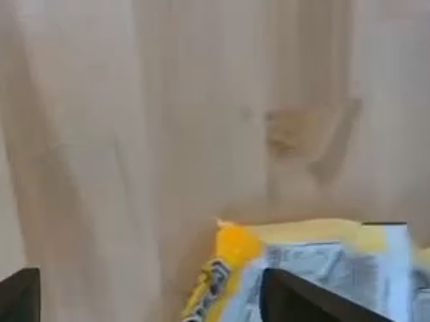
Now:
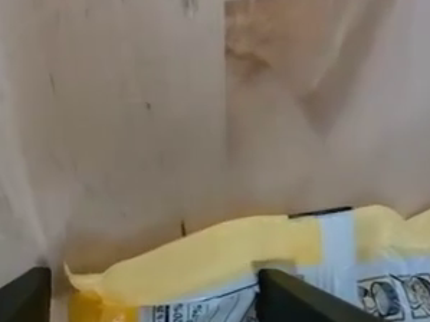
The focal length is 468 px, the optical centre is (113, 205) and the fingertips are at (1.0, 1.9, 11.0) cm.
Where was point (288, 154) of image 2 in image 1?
[306, 202]
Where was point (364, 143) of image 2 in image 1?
[354, 196]
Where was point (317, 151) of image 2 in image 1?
[324, 200]
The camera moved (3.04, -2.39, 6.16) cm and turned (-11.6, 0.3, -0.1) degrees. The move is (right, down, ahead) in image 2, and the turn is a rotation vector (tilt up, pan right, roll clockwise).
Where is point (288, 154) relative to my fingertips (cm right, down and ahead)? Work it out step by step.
Same point in image 1: (306, 202)
Lens distortion: small
Without the rotation = (306, 202) rotated by (11.6, -0.3, 0.1) degrees = (307, 106)
Parallax in y = 106 − 154 = -48 px
Pixels from centre = 106 − 205 = -99 px
Depth = (focal length × move down − pixels from centre × move ahead) / parallax = (468 × (-2.39) − (-99) × 6.16) / (-48) = (-1118.52 − (-609.84)) / (-48) = -508.68 / (-48) = 10.6 cm
Right of the camera = (x − centre x) × depth / focal length = (288 − 113) × 10.6 / 468 = 4.0 cm
Down from the camera = (y − centre y) × depth / focal length = (154 − 205) × 10.6 / 468 = -1.2 cm
From the fingertips = (right, down, depth) − fingertips = (4.0, -1.2, 10.6) − (1.0, 1.9, 11.0) = (3.0, -3.1, -0.4) cm
Would closing now pinch that exact spot? no
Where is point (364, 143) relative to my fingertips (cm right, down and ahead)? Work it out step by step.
Same point in image 1: (354, 196)
Lens distortion: small
Without the rotation = (354, 196) rotated by (11.6, -0.3, 0.1) degrees = (357, 100)
Parallax in y = 100 − 143 = -43 px
Pixels from centre = 100 − 205 = -105 px
Depth = (focal length × move down − pixels from centre × move ahead) / parallax = (468 × (-2.39) − (-105) × 6.16) / (-43) = (-1118.52 − (-646.8)) / (-43) = -471.72 / (-43) = 11.0 cm
Right of the camera = (x − centre x) × depth / focal length = (364 − 113) × 11.0 / 468 = 5.9 cm
Down from the camera = (y − centre y) × depth / focal length = (143 − 205) × 11.0 / 468 = -1.5 cm
From the fingertips = (right, down, depth) − fingertips = (5.9, -1.5, 11.0) − (1.0, 1.9, 11.0) = (4.9, -3.4, 0.0) cm
Would closing now pinch that exact spot? no
